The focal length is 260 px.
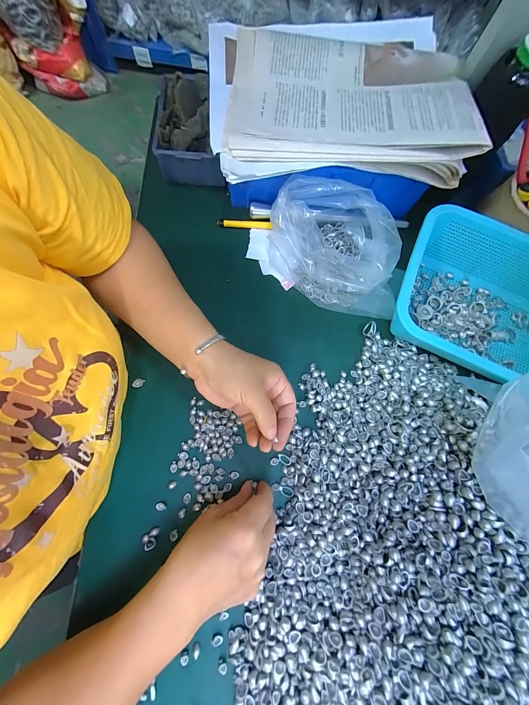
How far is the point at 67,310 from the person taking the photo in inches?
7.00

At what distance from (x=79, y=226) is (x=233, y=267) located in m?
0.201

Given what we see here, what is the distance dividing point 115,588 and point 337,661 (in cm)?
22.1

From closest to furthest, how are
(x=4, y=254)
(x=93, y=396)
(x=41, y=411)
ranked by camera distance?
(x=4, y=254) → (x=41, y=411) → (x=93, y=396)

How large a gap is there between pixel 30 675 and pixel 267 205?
1.718 feet

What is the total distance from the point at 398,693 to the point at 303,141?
21.45 inches

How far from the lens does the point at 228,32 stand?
344 millimetres

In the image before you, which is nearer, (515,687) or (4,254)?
(4,254)

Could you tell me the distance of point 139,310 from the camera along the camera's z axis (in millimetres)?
265

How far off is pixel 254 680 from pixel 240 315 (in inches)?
15.26

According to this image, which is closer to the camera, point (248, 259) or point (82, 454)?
point (82, 454)

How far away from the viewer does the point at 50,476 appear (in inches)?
7.43

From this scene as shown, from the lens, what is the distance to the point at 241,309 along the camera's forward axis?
14.39 inches

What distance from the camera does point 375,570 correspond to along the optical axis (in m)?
0.258

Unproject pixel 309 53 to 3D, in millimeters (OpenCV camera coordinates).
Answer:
(56, -371, 319)

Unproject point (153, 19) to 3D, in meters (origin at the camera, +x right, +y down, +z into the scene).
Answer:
(-0.668, -2.014, 1.553)

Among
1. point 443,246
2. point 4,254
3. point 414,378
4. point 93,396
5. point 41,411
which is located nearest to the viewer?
point 4,254

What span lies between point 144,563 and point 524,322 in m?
0.568

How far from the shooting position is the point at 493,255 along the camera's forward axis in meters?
0.352

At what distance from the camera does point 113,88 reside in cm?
157.4

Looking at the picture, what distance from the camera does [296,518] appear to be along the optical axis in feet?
0.936

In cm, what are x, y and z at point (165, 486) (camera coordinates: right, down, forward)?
(-11.1, 15.1, 28.8)

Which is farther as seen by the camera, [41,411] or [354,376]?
[354,376]
